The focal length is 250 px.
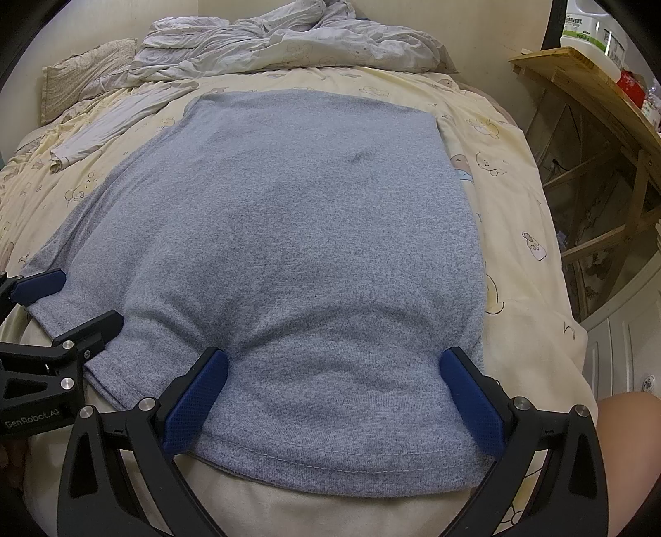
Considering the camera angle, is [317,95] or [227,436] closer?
[227,436]

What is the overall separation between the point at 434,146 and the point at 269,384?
0.241 metres

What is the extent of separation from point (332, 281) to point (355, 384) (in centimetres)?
4.7

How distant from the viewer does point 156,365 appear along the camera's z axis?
0.090m

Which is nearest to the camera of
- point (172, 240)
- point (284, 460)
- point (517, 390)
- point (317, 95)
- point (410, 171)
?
point (284, 460)

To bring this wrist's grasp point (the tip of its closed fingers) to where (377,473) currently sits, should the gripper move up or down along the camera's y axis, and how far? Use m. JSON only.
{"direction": "down", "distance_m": 0.035}

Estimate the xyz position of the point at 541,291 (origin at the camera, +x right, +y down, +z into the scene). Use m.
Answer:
(0.160, 0.013, 0.144)

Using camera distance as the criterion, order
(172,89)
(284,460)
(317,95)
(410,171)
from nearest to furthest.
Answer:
(284,460), (410,171), (317,95), (172,89)

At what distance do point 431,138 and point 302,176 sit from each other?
0.156 meters

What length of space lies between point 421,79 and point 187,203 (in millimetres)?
617

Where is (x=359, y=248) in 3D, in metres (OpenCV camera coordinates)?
(0.014, -0.013, 0.127)

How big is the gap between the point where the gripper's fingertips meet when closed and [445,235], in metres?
0.087

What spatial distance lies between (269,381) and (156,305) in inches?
2.79

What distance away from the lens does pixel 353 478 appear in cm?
6.9

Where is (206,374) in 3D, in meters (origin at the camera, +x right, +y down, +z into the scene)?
(-0.047, 0.038, 0.083)

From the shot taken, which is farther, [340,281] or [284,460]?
[340,281]

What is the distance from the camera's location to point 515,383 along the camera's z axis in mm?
101

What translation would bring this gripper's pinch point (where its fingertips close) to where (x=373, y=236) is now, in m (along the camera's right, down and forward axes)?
(0.021, -0.056, 0.004)

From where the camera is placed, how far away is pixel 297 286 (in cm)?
11.5

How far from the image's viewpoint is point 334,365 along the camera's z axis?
9.6 centimetres

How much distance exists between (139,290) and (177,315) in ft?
0.116

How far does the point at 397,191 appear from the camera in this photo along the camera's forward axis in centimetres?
15.8

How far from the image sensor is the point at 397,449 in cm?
7.4

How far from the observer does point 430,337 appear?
10.6 centimetres

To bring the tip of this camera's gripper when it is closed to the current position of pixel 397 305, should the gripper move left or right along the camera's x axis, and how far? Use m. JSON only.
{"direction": "right", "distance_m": 0.029}

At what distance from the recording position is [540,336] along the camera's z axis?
4.62 inches
